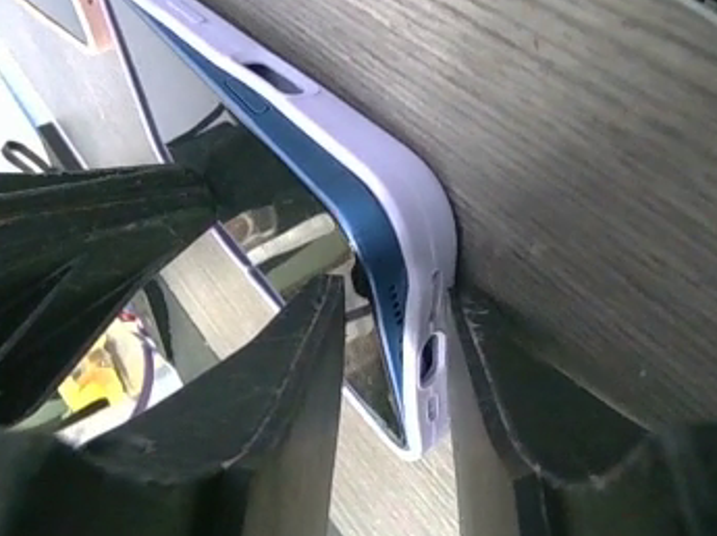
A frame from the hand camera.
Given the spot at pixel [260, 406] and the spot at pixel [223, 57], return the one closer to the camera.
The spot at pixel [260, 406]

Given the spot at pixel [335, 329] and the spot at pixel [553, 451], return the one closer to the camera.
The spot at pixel [553, 451]

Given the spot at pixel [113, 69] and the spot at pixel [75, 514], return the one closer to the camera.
The spot at pixel [75, 514]

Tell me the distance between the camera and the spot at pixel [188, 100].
214 mm

